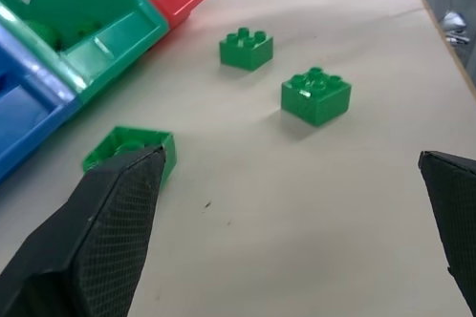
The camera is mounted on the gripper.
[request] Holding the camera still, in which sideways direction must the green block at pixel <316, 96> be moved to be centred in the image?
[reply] left
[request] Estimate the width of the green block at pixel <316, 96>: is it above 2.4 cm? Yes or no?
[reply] yes
